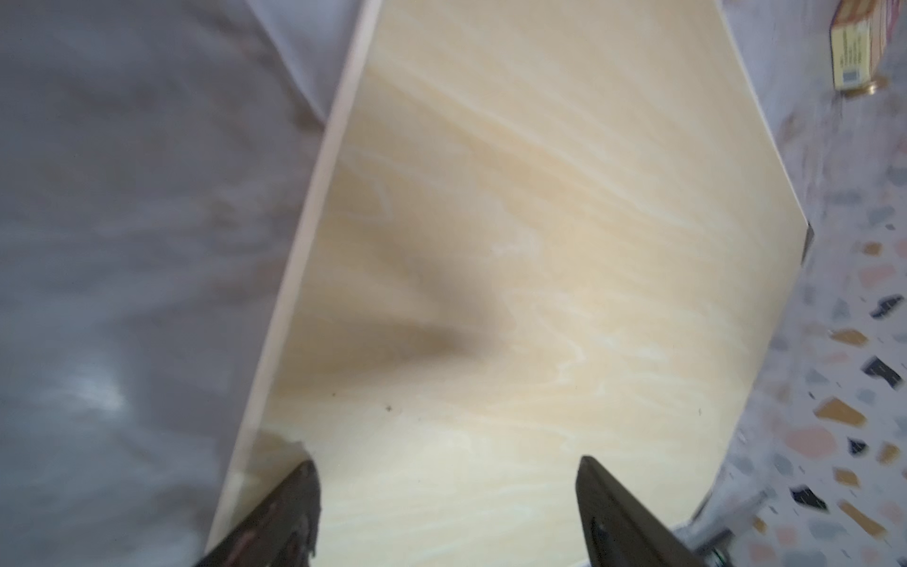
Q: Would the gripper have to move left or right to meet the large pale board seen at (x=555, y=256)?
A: right
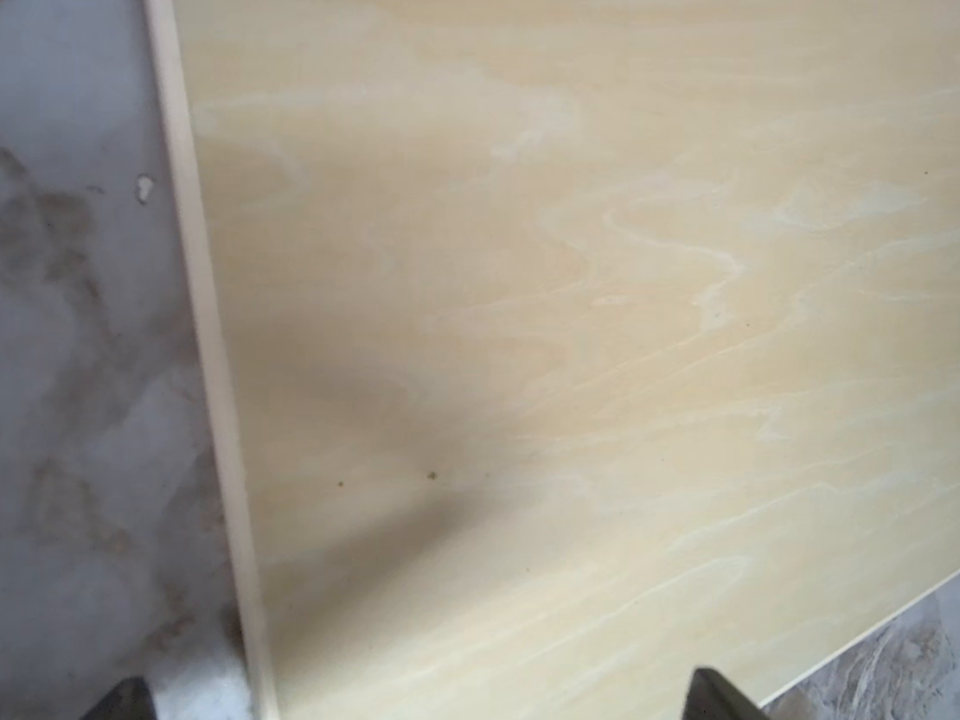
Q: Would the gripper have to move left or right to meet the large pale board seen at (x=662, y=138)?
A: right
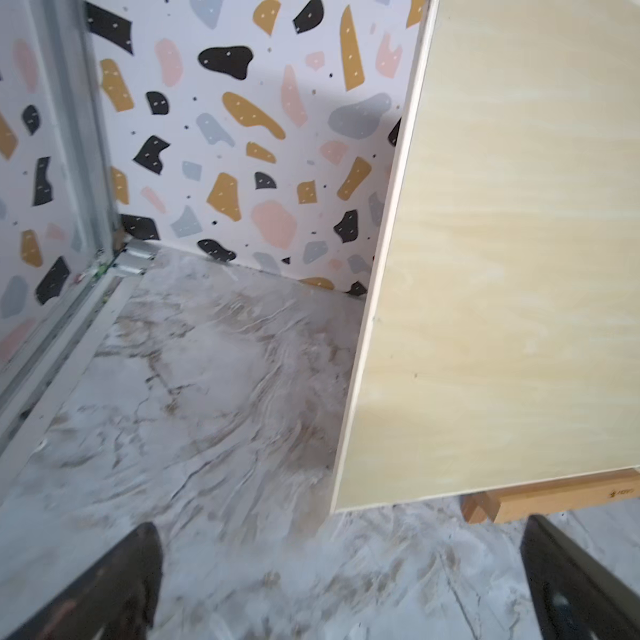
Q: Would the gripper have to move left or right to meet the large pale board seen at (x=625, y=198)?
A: right
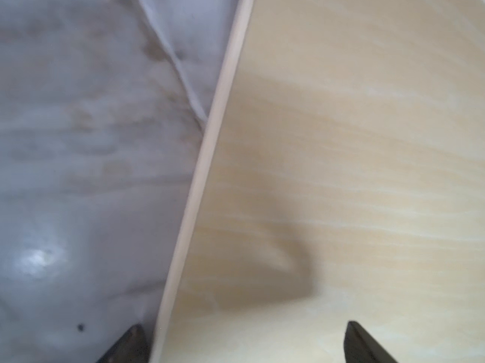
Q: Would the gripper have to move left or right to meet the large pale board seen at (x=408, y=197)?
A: right
